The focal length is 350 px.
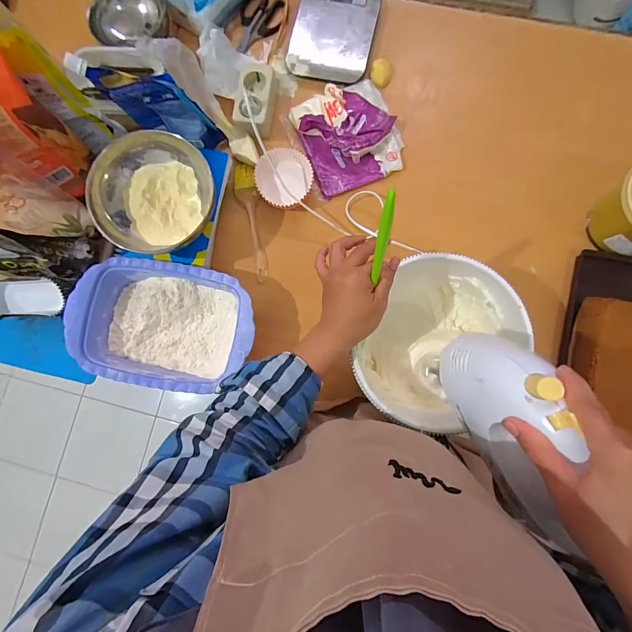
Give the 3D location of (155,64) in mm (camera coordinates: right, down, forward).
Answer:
(-242, -377, 520)

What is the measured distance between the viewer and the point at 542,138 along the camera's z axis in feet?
1.956

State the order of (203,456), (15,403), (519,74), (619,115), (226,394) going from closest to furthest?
1. (203,456)
2. (226,394)
3. (619,115)
4. (519,74)
5. (15,403)

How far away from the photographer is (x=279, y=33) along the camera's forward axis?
2.004ft

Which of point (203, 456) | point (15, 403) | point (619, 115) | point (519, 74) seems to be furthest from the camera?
point (15, 403)

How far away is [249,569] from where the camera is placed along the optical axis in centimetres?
18.6

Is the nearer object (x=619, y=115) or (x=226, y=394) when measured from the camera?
(x=226, y=394)

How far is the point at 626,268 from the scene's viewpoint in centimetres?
52.2

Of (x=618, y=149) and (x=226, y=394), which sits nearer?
(x=226, y=394)

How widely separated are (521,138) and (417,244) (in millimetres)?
253

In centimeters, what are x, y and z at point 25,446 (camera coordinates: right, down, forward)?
(-119.0, 53.5, 141.8)

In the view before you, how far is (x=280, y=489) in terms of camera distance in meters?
0.241

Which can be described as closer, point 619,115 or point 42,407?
point 619,115

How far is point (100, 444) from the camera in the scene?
1.344 metres

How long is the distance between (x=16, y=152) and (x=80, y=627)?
0.552 metres

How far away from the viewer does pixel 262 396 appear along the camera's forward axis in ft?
1.146

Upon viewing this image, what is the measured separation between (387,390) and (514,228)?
0.402 metres

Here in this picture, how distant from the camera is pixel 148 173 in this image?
51.7cm

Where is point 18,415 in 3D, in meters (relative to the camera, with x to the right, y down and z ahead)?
(-1.173, 0.392, 1.366)

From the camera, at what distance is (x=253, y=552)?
0.637 feet

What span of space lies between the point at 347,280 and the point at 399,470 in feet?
0.644

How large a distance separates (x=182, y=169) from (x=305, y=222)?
0.660ft

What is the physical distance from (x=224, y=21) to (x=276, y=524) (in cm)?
76.8
